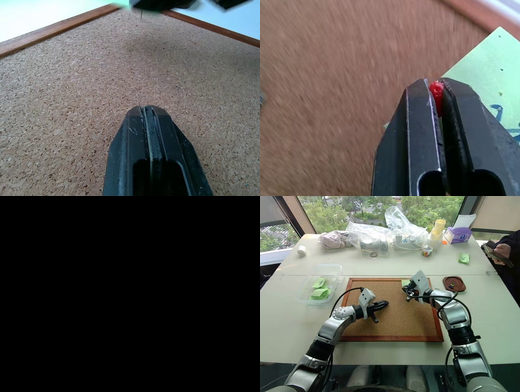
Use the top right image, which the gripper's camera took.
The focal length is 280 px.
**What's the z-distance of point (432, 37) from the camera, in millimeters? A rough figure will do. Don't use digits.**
One hundred sixty-three millimetres.

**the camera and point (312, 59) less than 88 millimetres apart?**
No.

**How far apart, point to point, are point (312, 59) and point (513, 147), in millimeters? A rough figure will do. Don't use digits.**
One hundred twenty-four millimetres.

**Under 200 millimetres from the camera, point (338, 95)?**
Yes.

